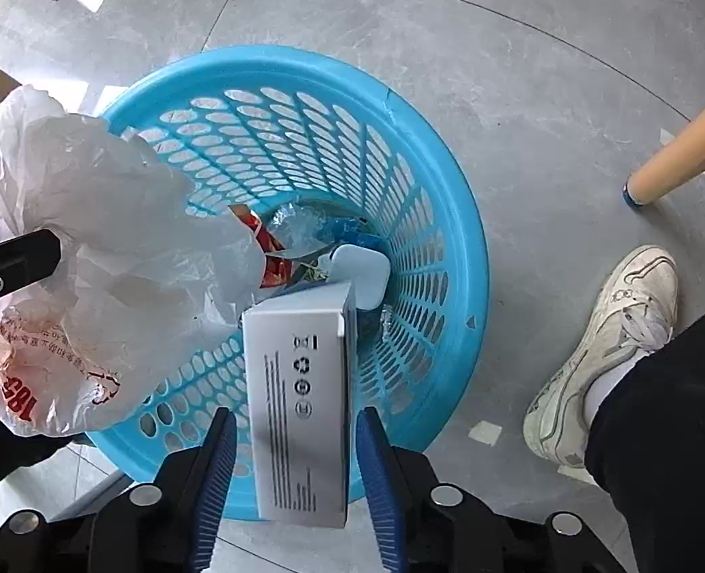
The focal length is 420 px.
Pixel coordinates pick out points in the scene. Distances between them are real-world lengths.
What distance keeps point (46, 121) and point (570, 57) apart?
0.557 m

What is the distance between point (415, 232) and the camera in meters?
0.283

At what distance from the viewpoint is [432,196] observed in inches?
8.22

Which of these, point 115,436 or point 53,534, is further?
point 115,436

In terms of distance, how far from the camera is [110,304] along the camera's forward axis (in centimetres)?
14.4

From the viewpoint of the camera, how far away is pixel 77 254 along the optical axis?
13.6 centimetres

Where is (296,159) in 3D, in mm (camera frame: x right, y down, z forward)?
(-45, -109, 342)

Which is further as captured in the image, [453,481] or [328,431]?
[453,481]

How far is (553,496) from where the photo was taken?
1.407ft

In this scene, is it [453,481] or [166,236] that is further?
[453,481]

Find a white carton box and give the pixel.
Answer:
(304, 391)

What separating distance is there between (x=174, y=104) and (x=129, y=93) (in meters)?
0.030

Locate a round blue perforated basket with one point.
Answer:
(433, 162)

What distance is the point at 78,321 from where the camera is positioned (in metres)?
0.135

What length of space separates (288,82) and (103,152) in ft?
0.379

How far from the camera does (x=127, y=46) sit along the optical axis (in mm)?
476

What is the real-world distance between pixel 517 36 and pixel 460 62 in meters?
0.098

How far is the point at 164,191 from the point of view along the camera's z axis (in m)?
0.166

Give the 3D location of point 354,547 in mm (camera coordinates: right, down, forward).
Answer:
(12, 325, 450)
